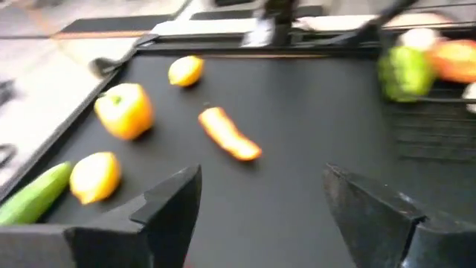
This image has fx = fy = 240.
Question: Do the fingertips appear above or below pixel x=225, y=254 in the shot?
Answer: Above.

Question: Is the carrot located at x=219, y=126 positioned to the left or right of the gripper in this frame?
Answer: Left.

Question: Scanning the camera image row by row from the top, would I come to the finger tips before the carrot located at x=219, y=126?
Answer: No.

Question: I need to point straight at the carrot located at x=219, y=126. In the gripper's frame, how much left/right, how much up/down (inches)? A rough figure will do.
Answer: Left by 2 in, down by 2 in.

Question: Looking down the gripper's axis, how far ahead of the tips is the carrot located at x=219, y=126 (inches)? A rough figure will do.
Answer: 10 in.

